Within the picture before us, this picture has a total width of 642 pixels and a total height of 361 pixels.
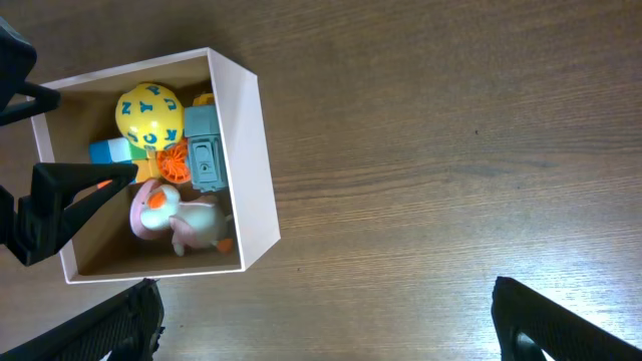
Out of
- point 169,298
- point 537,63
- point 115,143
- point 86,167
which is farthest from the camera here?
point 169,298

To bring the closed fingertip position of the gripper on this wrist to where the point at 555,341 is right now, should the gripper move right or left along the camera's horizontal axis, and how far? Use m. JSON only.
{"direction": "right", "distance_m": 0.050}

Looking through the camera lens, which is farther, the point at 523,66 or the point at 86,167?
the point at 523,66

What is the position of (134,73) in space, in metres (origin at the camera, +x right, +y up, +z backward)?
(-0.164, 0.095, -0.289)

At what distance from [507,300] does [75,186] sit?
0.23 meters

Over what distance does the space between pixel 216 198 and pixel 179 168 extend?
5.2cm

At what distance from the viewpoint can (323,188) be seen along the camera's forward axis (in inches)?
14.14

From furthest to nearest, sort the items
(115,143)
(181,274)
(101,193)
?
(115,143)
(181,274)
(101,193)

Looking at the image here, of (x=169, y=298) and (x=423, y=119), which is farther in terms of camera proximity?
(x=169, y=298)

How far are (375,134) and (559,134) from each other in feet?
0.58

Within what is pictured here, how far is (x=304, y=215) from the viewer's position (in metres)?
0.37

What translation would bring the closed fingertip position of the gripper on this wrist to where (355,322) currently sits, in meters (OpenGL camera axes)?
(0.042, -0.126, -0.272)

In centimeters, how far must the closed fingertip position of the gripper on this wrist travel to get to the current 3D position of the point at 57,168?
19.1

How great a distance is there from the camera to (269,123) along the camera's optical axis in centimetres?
36.4

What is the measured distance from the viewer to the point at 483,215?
0.33m

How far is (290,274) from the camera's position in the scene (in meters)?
0.38

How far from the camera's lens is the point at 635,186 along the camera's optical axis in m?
0.30

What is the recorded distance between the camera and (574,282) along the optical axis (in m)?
0.32

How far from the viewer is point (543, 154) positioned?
0.32 metres

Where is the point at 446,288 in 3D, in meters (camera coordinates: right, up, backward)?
(0.137, -0.115, -0.344)

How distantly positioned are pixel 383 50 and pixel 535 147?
0.586ft

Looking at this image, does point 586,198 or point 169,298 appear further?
point 169,298

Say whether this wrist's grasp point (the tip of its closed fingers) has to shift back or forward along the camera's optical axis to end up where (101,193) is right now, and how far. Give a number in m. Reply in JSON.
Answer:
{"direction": "forward", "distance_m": 0.144}

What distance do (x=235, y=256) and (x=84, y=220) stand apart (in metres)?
0.13

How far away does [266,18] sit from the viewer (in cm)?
35.4

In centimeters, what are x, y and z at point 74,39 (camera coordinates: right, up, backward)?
(-30.2, 17.4, -40.0)

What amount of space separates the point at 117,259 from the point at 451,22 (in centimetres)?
43.6
